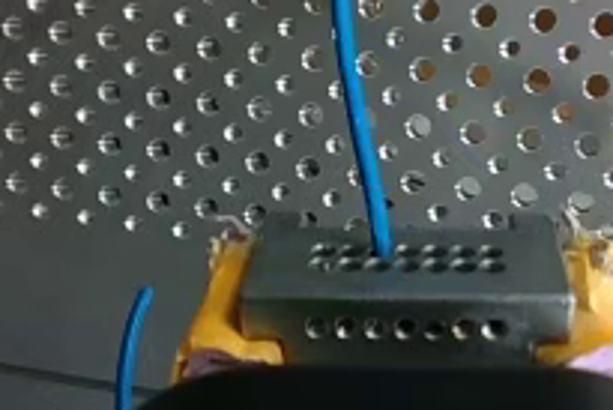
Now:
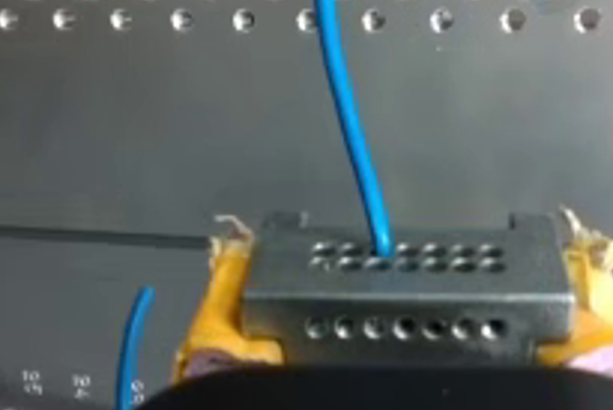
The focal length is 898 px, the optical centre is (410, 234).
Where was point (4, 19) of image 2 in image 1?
[38, 207]
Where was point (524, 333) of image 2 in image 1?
moved
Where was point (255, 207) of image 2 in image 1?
hidden
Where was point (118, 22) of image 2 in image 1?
[130, 223]
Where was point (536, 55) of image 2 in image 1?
hidden
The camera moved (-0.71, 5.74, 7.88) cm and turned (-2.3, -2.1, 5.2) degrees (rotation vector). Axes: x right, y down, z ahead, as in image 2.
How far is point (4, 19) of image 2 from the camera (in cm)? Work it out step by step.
In image 1: (38, 207)
Lens distortion: small
Without the rotation = (38, 207) rotated by (2.3, 2.1, -5.2) degrees = (73, 203)
Disparity in y = 203 - 19 = 184 px
Pixels from centre = 203 - 234 = -31 px
Depth = (focal length * move down - pixels from centre * move ahead) / disparity = (898 * 5.74 - (-31) * 7.88) / 184 = (5154.52 - (-244.28)) / 184 = 5398.8 / 184 = 29.3 cm
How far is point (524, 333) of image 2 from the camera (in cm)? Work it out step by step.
In image 1: it moved, so can't triangulate
Depth: about 11.7 cm
